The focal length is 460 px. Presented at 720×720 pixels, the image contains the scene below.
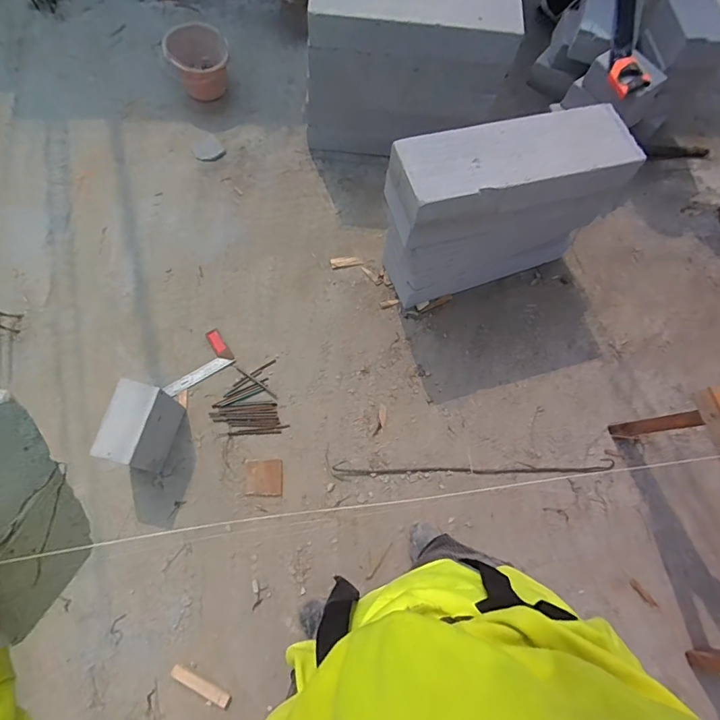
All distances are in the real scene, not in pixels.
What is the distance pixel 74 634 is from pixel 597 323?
5.758 feet

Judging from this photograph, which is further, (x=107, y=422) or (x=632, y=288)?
(x=632, y=288)

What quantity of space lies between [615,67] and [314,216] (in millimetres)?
1146

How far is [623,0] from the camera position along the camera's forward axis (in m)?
1.776

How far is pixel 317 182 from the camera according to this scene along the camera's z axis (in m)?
1.707

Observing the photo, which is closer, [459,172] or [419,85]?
[459,172]

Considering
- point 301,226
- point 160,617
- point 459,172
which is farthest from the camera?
point 301,226

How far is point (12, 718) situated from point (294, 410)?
3.655 feet

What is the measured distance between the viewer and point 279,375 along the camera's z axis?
4.701 feet

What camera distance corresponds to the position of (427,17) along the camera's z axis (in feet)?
4.526

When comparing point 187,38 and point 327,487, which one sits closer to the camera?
point 327,487

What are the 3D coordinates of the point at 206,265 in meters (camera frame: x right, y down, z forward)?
(-0.515, -0.316, 1.547)

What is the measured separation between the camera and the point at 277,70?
1941 millimetres

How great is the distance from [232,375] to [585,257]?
1.258 meters

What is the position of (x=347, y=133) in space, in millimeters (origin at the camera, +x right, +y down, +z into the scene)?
(-45, -818, 1661)

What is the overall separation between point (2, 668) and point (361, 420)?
3.709 feet

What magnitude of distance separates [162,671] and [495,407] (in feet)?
3.770

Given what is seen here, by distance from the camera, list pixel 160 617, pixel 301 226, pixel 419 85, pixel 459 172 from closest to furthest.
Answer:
pixel 459 172 < pixel 160 617 < pixel 419 85 < pixel 301 226

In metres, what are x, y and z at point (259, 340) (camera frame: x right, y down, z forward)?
(-0.322, -0.063, 1.471)

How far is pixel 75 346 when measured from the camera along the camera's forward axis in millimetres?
1427

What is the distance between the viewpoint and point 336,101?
1.547m

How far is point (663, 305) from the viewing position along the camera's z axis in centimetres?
153.2

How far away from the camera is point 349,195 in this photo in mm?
1702
